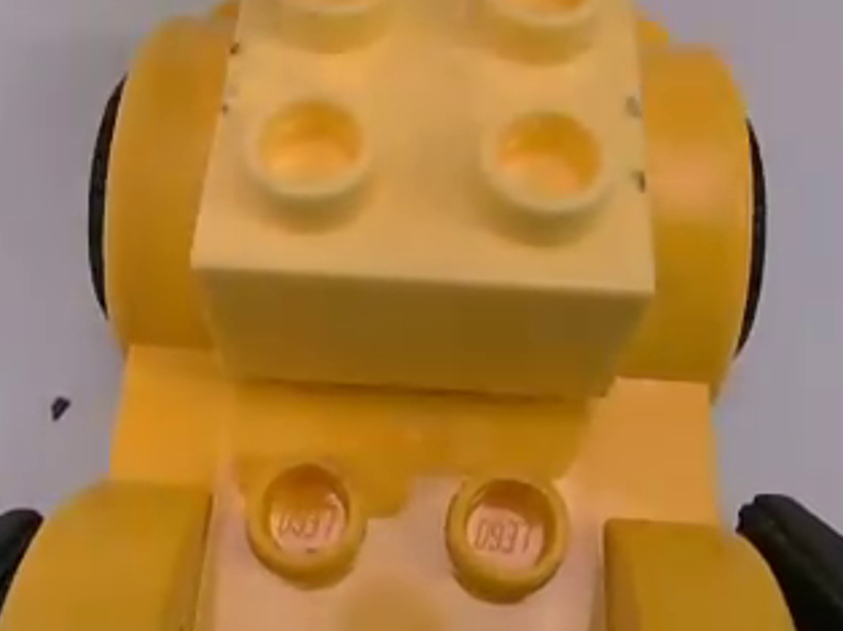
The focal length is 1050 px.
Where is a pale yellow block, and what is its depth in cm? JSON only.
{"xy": [422, 320], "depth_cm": 7.7}
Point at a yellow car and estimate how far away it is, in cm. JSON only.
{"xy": [672, 441], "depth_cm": 8.9}
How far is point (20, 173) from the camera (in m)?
0.126
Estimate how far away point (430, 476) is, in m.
0.085
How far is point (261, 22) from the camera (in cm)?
8.2
